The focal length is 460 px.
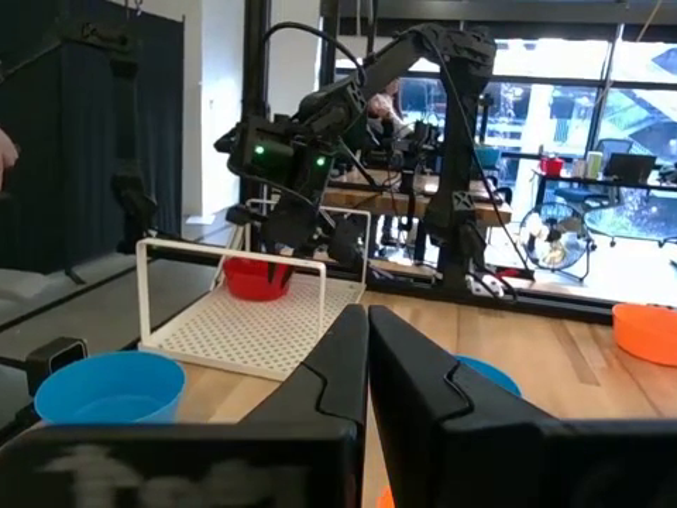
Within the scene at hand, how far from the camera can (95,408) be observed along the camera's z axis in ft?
1.381

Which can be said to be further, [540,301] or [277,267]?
[540,301]

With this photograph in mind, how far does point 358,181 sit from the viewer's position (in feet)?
6.840

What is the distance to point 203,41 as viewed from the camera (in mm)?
3846

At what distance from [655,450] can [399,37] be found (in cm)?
68.4

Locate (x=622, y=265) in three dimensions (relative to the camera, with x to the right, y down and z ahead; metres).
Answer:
(2.632, 0.111, 4.258)

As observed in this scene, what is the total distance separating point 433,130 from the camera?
1.933m

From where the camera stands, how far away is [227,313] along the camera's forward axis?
0.655 metres

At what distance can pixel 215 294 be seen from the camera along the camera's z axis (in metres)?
0.722

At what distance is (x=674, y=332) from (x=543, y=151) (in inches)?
168.60

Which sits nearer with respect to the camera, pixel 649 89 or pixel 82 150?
pixel 82 150

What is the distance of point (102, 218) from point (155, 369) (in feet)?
10.601

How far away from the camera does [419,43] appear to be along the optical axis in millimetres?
642

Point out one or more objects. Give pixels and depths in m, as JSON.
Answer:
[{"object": "bowl", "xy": [260, 275], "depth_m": 0.707}]

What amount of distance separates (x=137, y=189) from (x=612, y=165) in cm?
439.8

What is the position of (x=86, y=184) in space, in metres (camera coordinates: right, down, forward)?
(-1.709, -0.474, 3.079)

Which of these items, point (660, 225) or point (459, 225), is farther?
point (660, 225)

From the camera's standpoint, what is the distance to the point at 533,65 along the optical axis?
4.387 metres
